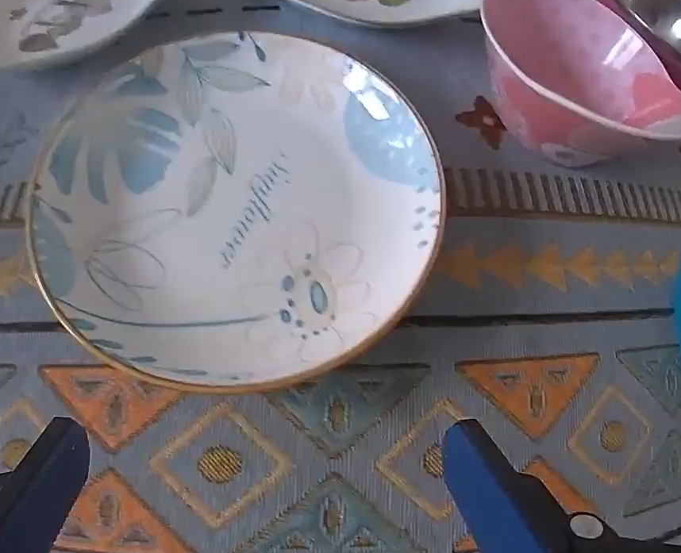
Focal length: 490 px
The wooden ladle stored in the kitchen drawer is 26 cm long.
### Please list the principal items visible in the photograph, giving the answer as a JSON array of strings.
["decorated round plate", "bowl", "partly visible dishes", "patterned tablecloth", "gripper fingers"]

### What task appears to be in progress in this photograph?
The gripper appears to be approaching tableware, possibly in order to pick it up.

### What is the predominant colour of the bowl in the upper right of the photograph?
The bowl is predominantly pink.

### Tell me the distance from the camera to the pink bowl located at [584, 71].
0.311 m

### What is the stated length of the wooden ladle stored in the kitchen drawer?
The wooden ladle is stated to be 26 cm long.

